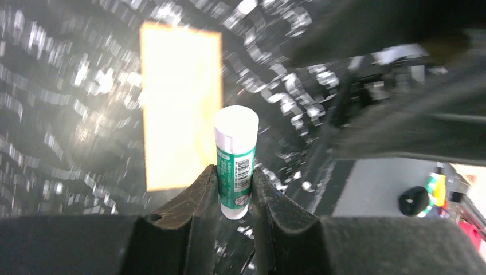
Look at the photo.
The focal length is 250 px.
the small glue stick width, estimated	1.7 centimetres
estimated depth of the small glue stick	10.8 centimetres
